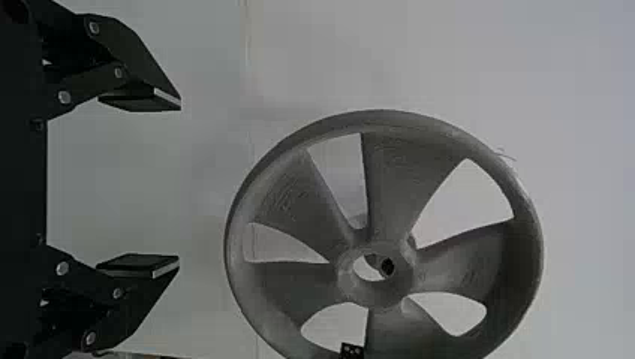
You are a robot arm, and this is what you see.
- Need depth of pixel (x=463, y=180) from the camera.
(A) 140 centimeters
(B) 79 centimeters
(C) 45 centimeters
(D) 25 centimeters
- (C) 45 centimeters
- Give me the depth of pixel (x=220, y=225).
(A) 76 centimeters
(B) 50 centimeters
- (B) 50 centimeters
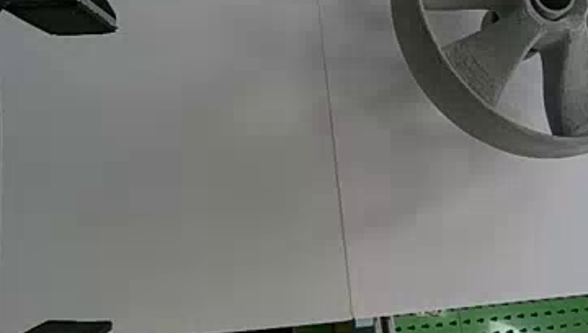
- Need depth of pixel (x=46, y=185) from the camera.
(A) 19 centimeters
(B) 177 centimeters
(C) 40 centimeters
(D) 84 centimeters
- (C) 40 centimeters
- Give me the depth of pixel (x=412, y=325).
(A) 25 centimeters
(B) 54 centimeters
(C) 249 centimeters
(D) 116 centimeters
- (D) 116 centimeters
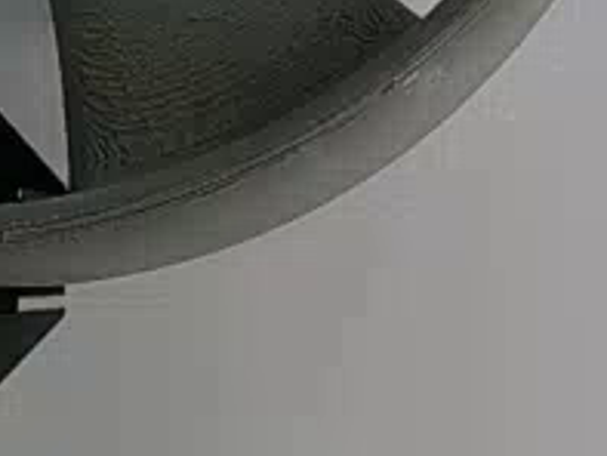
- Need depth of pixel (x=10, y=349) from the camera.
(A) 6 centimeters
(B) 13 centimeters
- (B) 13 centimeters
- Give me the depth of pixel (x=204, y=235).
(A) 18 centimeters
(B) 12 centimeters
(C) 8 centimeters
- (B) 12 centimeters
